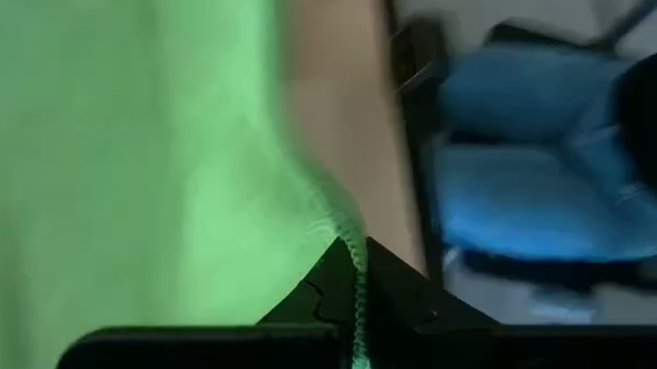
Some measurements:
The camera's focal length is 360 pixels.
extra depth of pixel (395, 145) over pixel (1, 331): 0.083m.
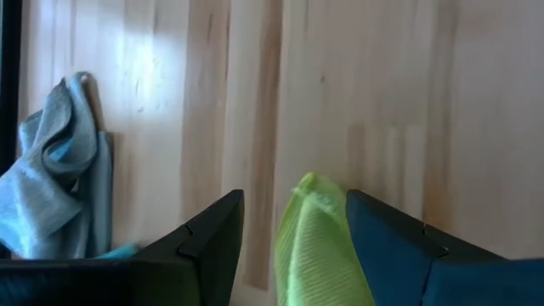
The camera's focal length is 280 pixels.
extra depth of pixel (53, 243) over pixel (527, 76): 0.132m.
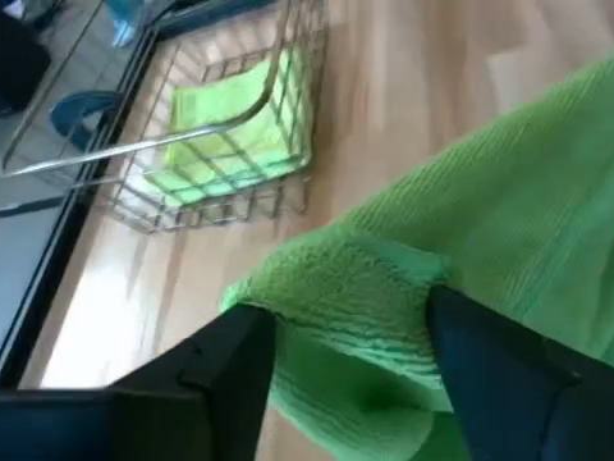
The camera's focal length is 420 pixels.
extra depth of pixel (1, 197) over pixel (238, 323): 2.315m.
